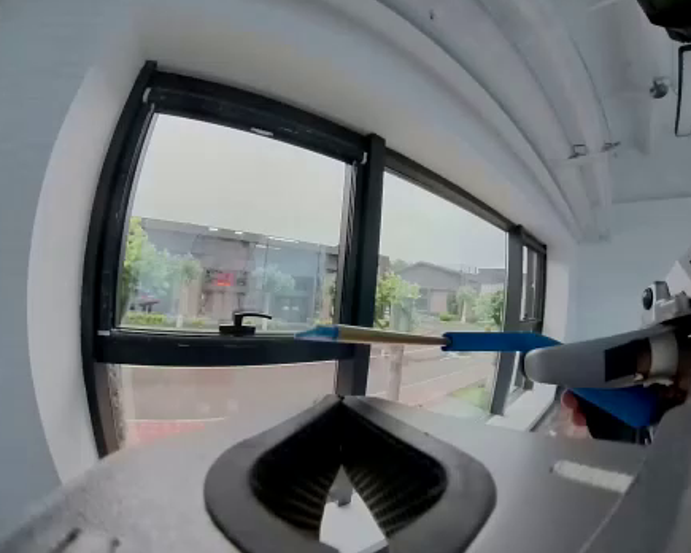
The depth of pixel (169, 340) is 58.4 cm.
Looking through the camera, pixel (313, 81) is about 66.8 cm away.
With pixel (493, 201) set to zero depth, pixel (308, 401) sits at -57.4 cm.
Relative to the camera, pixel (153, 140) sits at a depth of 60.5 cm.
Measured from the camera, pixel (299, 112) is 79.9 cm away.
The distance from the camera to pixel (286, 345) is 78.4 cm.
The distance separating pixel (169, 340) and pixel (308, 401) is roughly 56.7 cm.
